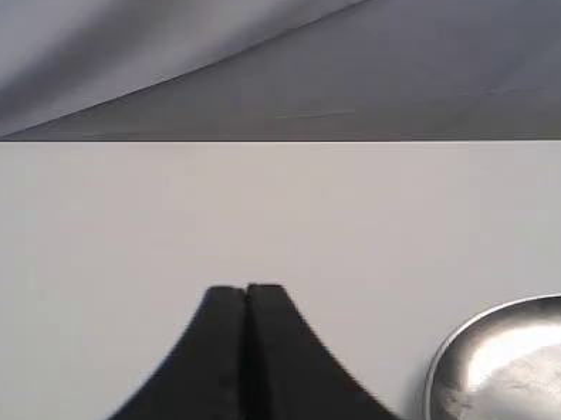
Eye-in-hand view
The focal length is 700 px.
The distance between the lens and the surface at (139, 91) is 1.107 m.
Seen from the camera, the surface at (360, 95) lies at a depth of 1.139 m.
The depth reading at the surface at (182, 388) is 0.082 m.
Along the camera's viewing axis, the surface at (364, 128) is 1.168 m out.
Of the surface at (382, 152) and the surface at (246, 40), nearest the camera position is the surface at (382, 152).
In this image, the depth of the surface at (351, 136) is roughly 1.174 m.
